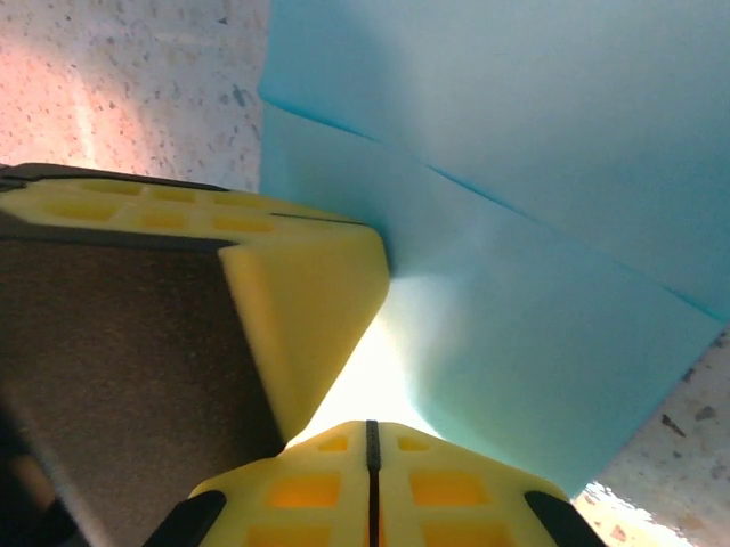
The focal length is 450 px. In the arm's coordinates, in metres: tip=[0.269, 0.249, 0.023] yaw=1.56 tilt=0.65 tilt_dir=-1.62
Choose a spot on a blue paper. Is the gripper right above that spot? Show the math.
Blue paper: pixel (530, 148)
Where the gripper would land: (417, 398)
Gap right in the picture ≈ 0.018 m
Gap up in the picture ≈ 0.059 m
Picture right, in the arm's axes = (cos(yaw), sin(yaw)) = (cos(1.56), sin(1.56)) = (0.011, 1.000)
Picture up, in the arm's axes = (-sin(yaw), cos(yaw)) = (-1.000, 0.011)
Move = gap right * picture right + gap up * picture up = 0.018 * (0.011, 1.000) + 0.059 * (-1.000, 0.011) = (-0.059, 0.019) m
Target = tip + move = (0.269, 0.249) + (-0.059, 0.019) = (0.210, 0.268) m
Length of the move = sqrt((-0.059)^2 + 0.019^2) = 0.062 m
Lined up (within 0.02 m)? 0.062 >= 0.02, so no
